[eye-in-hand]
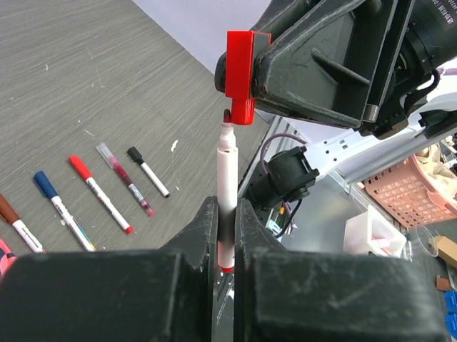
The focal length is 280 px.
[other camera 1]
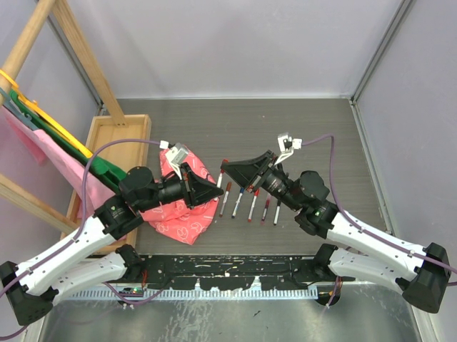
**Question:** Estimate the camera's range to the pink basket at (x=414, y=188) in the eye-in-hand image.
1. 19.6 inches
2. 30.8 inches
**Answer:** 2.

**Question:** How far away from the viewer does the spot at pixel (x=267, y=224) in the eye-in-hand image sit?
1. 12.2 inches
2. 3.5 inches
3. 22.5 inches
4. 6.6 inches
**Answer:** 3.

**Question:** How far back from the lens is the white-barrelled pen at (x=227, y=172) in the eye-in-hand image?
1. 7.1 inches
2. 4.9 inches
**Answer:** 2.

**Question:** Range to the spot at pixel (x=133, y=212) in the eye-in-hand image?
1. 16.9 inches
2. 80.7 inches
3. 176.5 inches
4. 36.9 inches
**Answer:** 1.

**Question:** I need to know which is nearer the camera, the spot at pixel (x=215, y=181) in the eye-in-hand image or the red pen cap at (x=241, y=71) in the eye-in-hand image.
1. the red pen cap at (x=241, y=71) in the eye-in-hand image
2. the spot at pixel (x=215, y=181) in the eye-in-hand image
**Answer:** 1.

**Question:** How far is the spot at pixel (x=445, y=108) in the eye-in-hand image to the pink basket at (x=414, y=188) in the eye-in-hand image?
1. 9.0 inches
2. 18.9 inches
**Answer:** 2.

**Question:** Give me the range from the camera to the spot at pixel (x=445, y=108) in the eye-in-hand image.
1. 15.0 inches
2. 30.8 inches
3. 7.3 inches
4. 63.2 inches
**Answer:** 1.

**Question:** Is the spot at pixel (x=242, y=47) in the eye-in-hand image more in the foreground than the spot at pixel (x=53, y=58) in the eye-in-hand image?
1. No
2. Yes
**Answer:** 2.

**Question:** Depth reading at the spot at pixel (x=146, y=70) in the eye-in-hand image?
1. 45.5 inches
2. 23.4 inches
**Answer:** 2.

